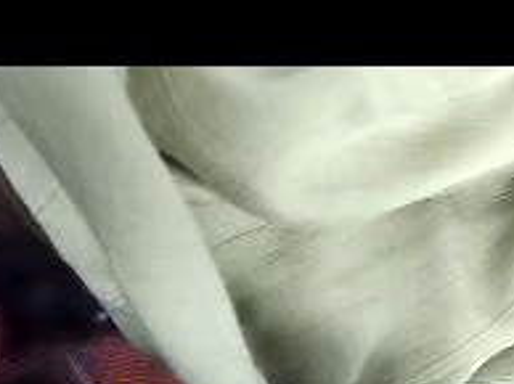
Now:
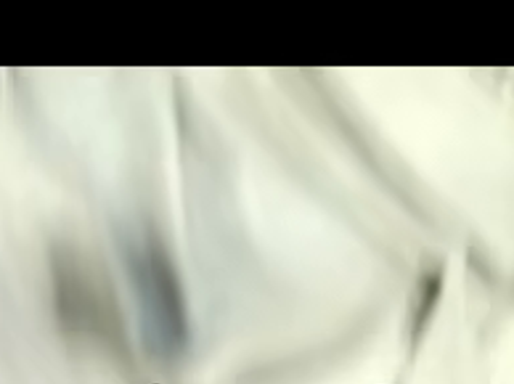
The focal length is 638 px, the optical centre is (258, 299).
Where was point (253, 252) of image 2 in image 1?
out of view
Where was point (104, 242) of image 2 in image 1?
out of view
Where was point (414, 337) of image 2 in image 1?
out of view
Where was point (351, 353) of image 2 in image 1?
out of view
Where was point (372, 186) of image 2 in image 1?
out of view
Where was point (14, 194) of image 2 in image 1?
out of view
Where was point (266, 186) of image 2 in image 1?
out of view
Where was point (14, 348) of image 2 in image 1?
out of view
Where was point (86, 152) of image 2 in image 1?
out of view
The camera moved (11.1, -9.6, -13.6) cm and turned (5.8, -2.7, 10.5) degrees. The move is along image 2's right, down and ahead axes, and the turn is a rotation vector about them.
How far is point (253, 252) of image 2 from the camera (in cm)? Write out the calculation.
In image 1: out of view, so can't triangulate
Depth by eye ≈ 36.4 cm
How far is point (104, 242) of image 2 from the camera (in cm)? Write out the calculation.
In image 1: out of view, so can't triangulate
Depth by eye ≈ 31.9 cm
